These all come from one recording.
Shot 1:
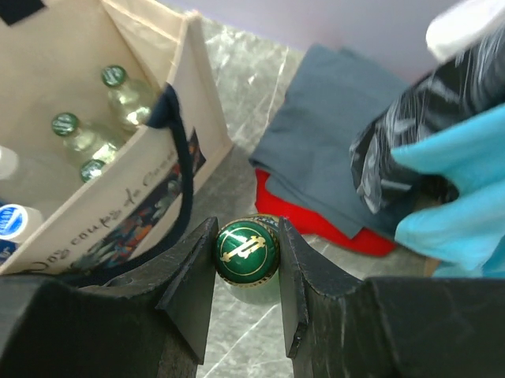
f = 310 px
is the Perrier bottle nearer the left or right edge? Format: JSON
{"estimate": "left"}
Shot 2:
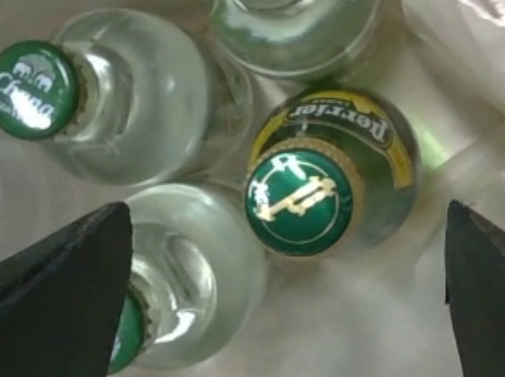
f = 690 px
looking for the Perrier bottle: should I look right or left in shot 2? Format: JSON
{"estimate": "right"}
